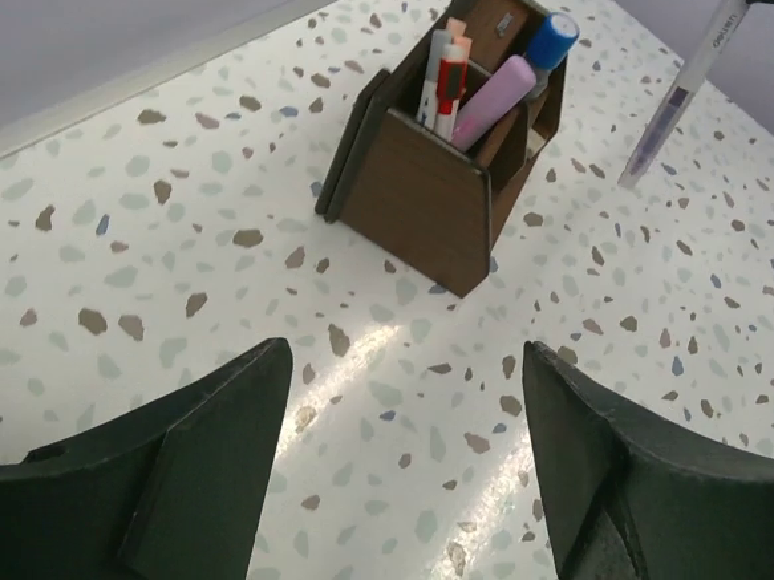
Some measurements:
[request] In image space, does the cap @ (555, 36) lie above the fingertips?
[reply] Yes.
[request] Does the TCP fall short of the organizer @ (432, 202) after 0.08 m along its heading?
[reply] yes
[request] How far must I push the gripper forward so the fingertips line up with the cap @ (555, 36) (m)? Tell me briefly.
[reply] Around 0.285 m to go.
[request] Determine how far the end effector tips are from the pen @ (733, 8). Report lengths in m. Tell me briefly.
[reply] About 0.163 m straight-line.
